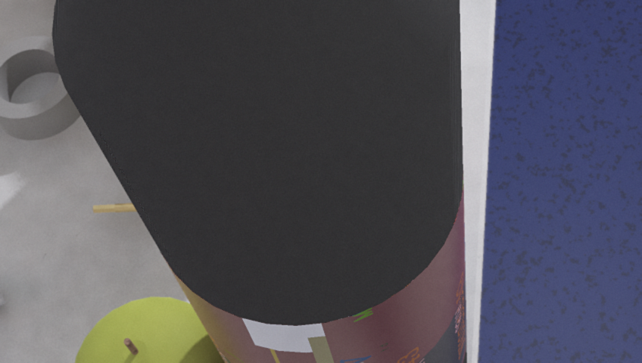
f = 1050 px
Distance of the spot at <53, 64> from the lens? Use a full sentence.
Along the camera's viewing axis, the spot at <53, 64> is 51.4 cm out.
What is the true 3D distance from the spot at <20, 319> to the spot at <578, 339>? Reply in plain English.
Straight-line distance, the spot at <20, 319> to the spot at <578, 339>: 85.3 cm.
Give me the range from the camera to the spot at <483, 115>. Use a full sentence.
The spot at <483, 115> appears at a camera distance of 47.7 cm.
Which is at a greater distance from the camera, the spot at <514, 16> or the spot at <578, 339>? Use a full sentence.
When the spot at <514, 16> and the spot at <578, 339> are compared by camera distance, the farther is the spot at <514, 16>.
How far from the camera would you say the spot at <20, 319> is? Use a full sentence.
The range from the camera to the spot at <20, 319> is 45.4 cm.
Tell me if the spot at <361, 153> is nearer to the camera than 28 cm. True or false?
True.
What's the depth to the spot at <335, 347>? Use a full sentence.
The spot at <335, 347> lies at roughly 28.3 cm from the camera.
